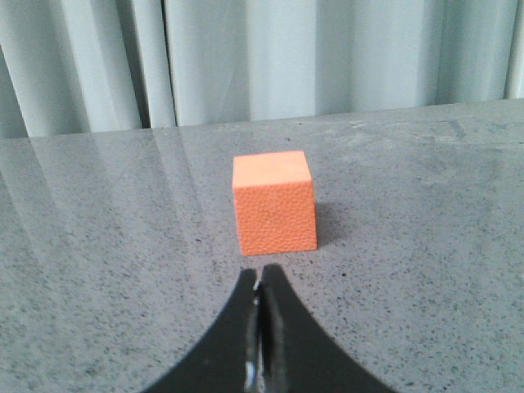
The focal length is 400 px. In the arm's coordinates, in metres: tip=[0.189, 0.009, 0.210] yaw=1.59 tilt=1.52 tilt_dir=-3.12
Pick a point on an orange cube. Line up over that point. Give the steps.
Orange cube: pixel (274, 202)
Going straight down, the gripper lands: below the picture
Error right in the picture ≈ 0.001 m
Error up in the picture ≈ 0.172 m
Picture right, in the arm's axes = (cos(yaw), sin(yaw)) = (cos(1.59), sin(1.59)) = (-0.019, 1.000)
Picture up, in the arm's axes = (-sin(yaw), cos(yaw)) = (-1.000, -0.019)
Move = error right × picture right + error up × picture up = 0.001 × (-0.019, 1.000) + 0.172 × (-1.000, -0.019) = (-0.172, -0.002) m
Target = tip + move = (0.189, 0.009) + (-0.172, -0.002) = (0.017, 0.007) m
Length of the move = √((-0.172)² + (-0.002)²) = 0.172 m
Lined up to begin with (within 0.02 m)? 0.172 ≥ 0.02, so no
